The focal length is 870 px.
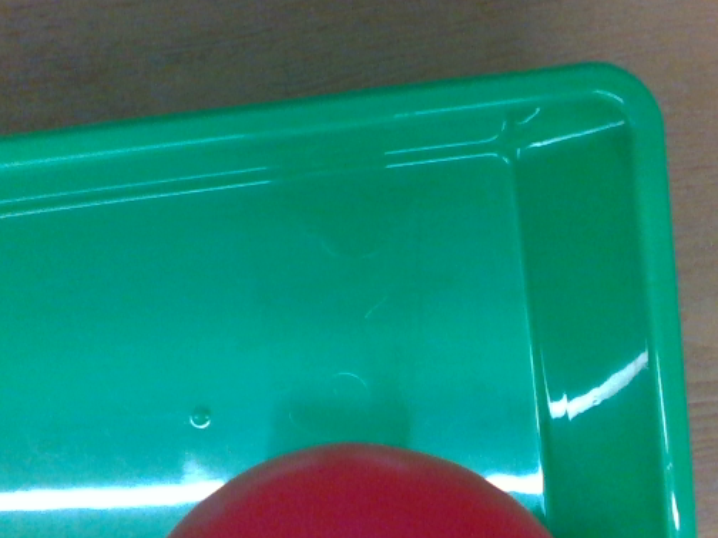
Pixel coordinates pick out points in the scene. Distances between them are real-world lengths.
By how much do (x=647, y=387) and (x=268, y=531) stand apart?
23.8 cm

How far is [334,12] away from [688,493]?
25.9 centimetres

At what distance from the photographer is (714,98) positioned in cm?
42.0

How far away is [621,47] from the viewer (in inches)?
16.35

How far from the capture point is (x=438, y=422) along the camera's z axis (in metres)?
0.443

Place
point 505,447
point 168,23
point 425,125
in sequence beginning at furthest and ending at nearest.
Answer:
point 505,447
point 168,23
point 425,125

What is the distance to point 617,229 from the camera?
32.1 cm

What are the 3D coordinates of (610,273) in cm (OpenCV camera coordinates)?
(9.7, 0.2, 33.5)

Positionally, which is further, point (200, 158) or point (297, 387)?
point (297, 387)

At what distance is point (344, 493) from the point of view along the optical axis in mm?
120

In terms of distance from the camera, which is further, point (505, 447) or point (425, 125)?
point (505, 447)

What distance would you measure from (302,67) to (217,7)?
0.048 metres

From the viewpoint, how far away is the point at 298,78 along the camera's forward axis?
417 millimetres

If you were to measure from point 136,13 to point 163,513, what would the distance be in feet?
0.815

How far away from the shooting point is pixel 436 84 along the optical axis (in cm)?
29.6

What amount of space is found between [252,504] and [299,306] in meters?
0.311

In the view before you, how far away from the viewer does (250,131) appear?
0.297 m

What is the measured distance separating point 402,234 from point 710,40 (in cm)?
17.3

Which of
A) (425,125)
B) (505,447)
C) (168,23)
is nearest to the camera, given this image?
(425,125)

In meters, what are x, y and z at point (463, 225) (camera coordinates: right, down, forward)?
(0.051, -0.021, 0.425)

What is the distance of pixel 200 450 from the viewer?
44.6 cm

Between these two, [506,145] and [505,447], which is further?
[505,447]

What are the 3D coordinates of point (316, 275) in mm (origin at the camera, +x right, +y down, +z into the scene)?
(-21, 3, 430)
